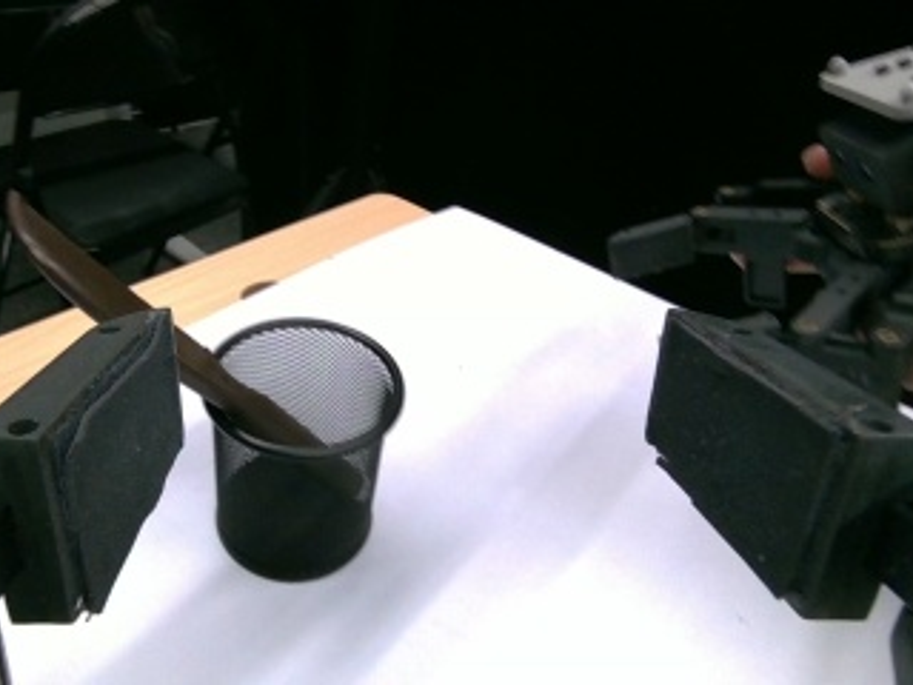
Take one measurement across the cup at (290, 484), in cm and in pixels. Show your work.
Physical size ~ 12.9 cm
Edge pixels: (275, 578), (318, 319)
Size in the image = sqrt((318 - 275)**2 + (578 - 319)**2) = 263 px
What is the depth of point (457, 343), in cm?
47.7
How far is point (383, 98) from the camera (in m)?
1.459
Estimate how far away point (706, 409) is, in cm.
9.0
